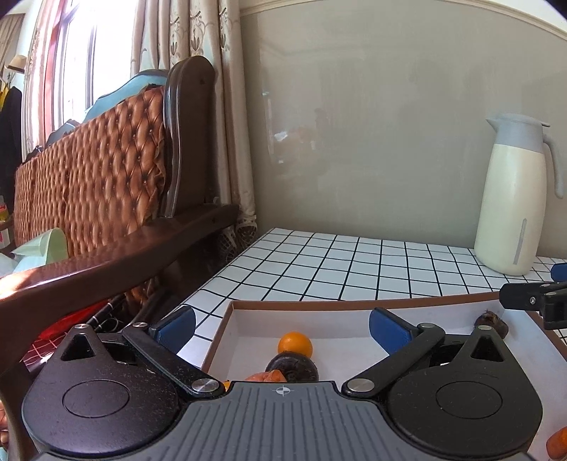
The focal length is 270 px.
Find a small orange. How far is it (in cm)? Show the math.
Location: (294, 341)
Opposite edges: (279, 341), (312, 346)
Span in pixels = sqrt((312 - 279)**2 + (346 - 341)**2) = 33 px
Physical span ~ 3.0 cm
Distance from the camera = focal length * physical span / span in pixels = 270 * 3.0 / 33 = 24.5 cm
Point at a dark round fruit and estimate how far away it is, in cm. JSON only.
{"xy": [294, 365], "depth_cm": 19.2}
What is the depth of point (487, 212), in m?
0.356
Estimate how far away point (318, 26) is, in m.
0.427
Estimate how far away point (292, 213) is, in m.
0.609
